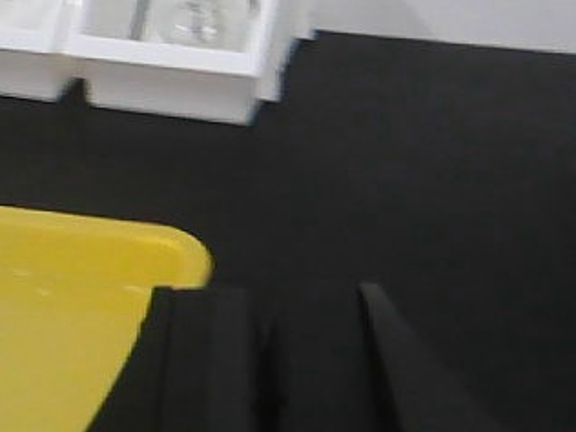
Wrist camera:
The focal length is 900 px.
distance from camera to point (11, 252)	504 mm
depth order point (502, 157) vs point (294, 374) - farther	Point (502, 157)
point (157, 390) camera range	95 mm
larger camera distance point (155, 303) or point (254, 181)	Point (254, 181)
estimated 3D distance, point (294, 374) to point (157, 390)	15 mm
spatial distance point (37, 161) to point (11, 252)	112 mm
